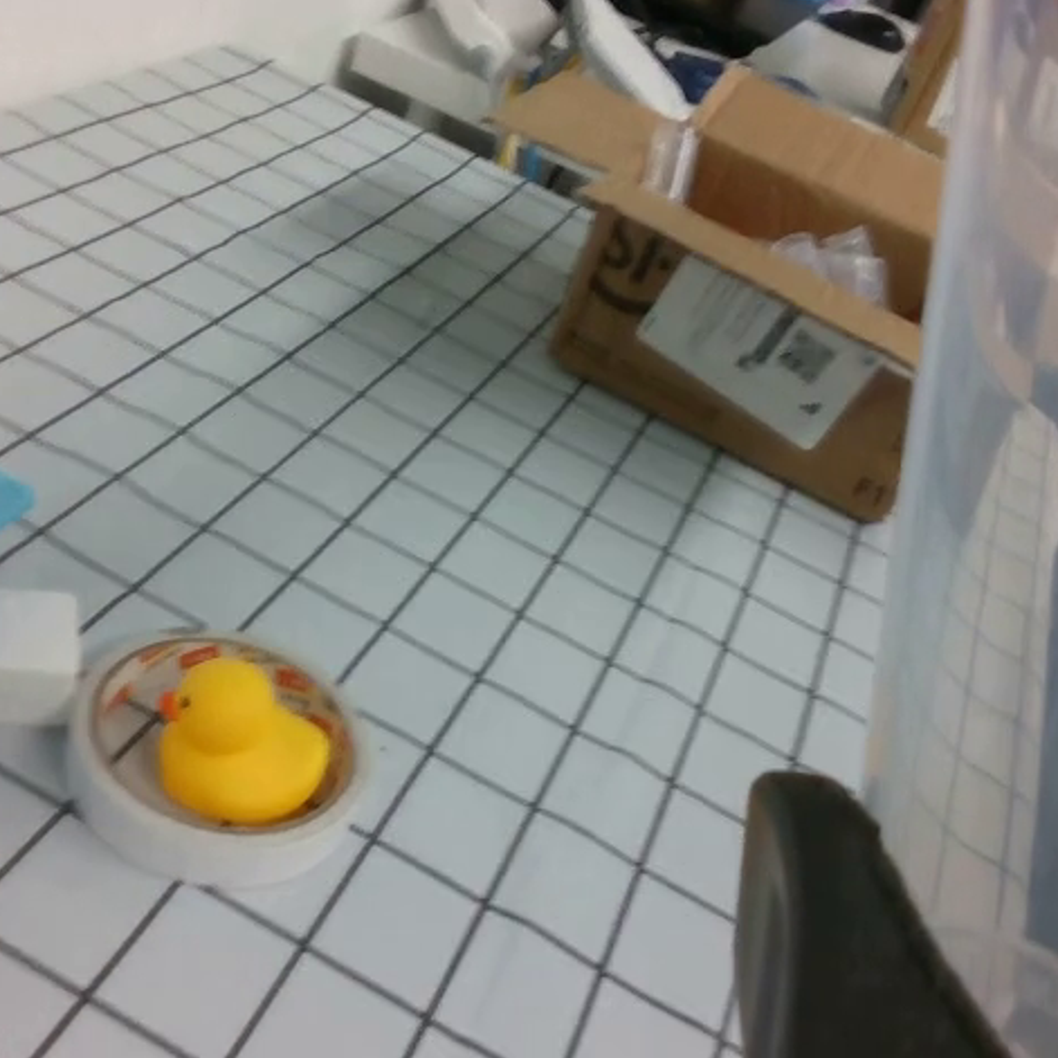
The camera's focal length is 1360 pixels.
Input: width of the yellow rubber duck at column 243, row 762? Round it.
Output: 0.05 metres.
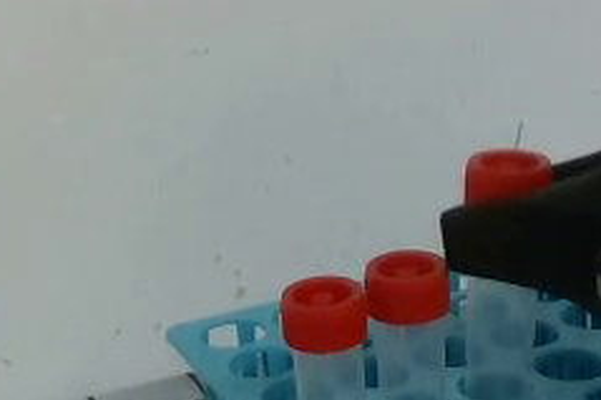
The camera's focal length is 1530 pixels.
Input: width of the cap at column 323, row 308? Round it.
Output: 0.03 metres.
